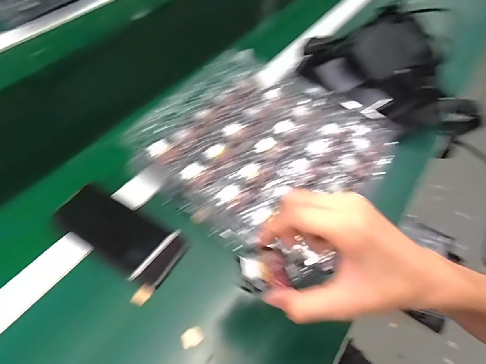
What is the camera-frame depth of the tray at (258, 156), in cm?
43.8
